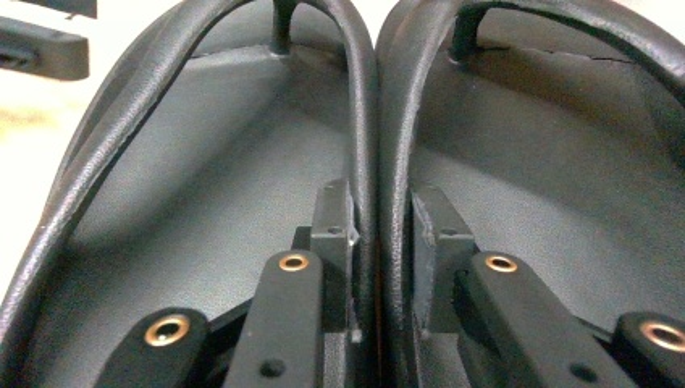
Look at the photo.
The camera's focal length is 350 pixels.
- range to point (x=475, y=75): 0.19 m
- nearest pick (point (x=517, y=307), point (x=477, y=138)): point (x=517, y=307)
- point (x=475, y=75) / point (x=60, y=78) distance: 0.20 m
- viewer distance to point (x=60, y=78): 0.16 m
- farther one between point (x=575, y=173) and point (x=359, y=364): point (x=575, y=173)
